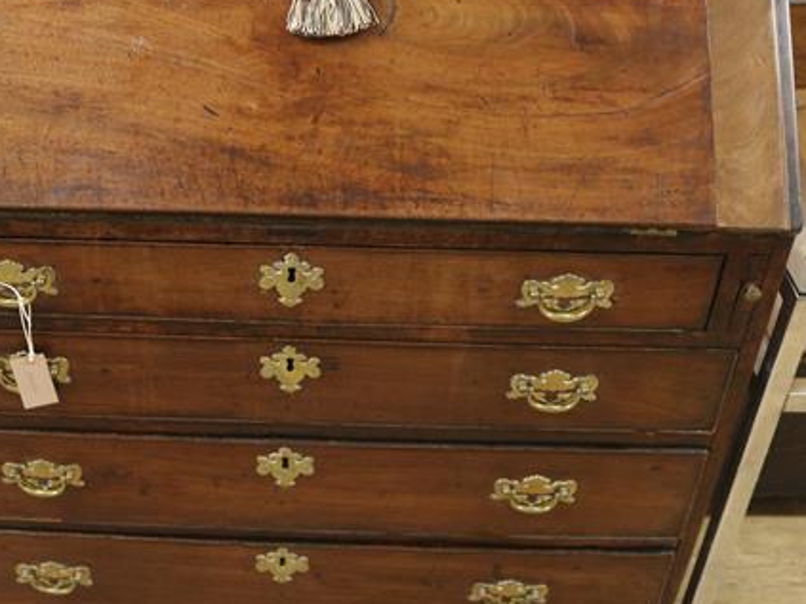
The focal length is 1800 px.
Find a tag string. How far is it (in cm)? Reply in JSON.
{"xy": [23, 319], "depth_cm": 177.7}
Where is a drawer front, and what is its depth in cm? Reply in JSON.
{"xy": [296, 382], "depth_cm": 182.9}
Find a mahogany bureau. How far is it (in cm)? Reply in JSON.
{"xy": [300, 208], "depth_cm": 168.7}
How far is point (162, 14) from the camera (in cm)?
173.6
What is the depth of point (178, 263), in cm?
174.1
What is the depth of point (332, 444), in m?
1.886
